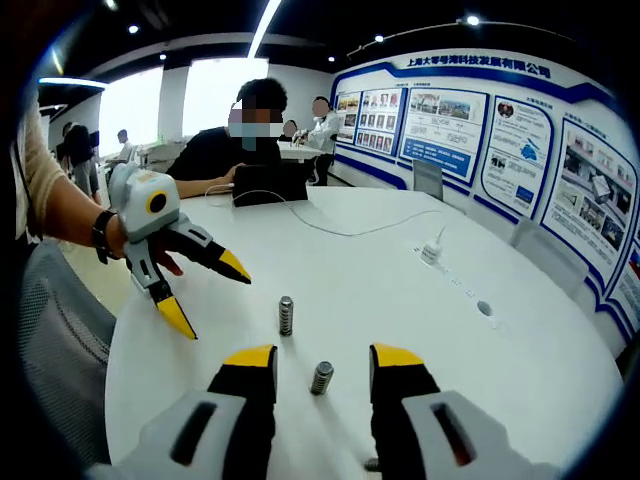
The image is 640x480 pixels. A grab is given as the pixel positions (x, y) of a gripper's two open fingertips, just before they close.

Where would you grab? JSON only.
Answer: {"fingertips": [[299, 369], [343, 391]]}

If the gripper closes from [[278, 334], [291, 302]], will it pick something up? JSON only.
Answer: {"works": true}

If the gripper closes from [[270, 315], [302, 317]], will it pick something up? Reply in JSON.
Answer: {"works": true}

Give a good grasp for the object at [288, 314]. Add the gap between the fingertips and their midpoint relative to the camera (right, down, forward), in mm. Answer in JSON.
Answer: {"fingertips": [[266, 311], [306, 324]], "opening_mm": 48, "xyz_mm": [-42, 79, 225]}

